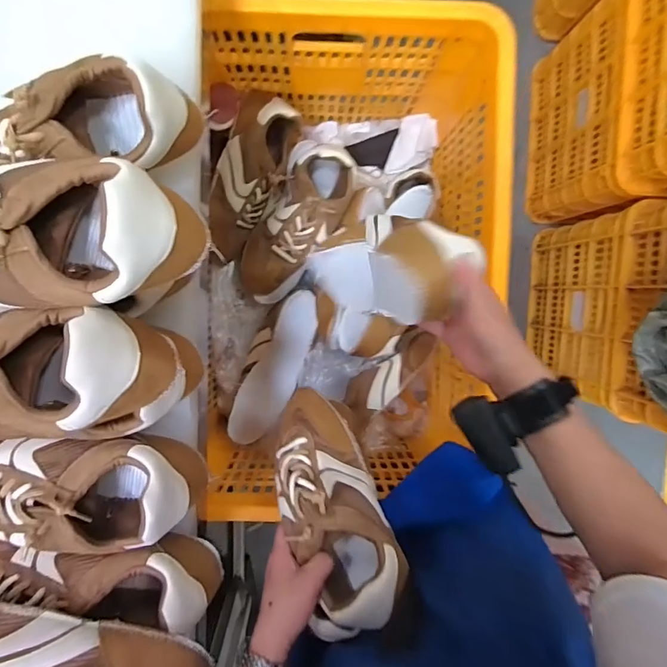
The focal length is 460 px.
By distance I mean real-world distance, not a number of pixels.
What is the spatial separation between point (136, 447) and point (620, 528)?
1.262 ft

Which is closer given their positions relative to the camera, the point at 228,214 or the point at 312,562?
the point at 312,562

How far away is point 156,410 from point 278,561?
0.658ft

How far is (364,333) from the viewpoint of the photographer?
0.680 metres

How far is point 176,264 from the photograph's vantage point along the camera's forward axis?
318mm

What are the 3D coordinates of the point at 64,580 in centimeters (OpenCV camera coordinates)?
(-22.8, 21.0, 38.8)

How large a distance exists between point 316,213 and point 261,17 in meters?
0.246

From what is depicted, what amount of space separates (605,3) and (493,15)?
606 mm

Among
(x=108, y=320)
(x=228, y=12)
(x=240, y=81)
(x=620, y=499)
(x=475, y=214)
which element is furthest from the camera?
(x=240, y=81)

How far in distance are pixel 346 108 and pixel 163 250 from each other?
1.920ft

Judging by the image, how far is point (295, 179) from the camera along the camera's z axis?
2.290 feet

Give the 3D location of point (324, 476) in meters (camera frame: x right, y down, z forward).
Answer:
(-0.009, 0.151, 0.481)

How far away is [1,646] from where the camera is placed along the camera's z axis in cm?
34.3

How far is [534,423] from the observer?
38.8 centimetres

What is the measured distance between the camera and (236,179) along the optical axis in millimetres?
674

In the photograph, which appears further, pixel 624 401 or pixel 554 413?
pixel 624 401

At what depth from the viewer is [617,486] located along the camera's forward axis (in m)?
0.346

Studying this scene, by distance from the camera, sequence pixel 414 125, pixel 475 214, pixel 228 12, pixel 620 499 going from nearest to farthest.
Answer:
pixel 620 499
pixel 228 12
pixel 475 214
pixel 414 125

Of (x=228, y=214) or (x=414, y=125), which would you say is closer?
(x=228, y=214)

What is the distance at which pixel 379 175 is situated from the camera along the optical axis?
82.1 centimetres

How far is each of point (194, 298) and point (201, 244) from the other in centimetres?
13.6

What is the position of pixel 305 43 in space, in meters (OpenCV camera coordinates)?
(-0.036, -0.373, 0.587)

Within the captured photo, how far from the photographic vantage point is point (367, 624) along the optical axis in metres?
0.404
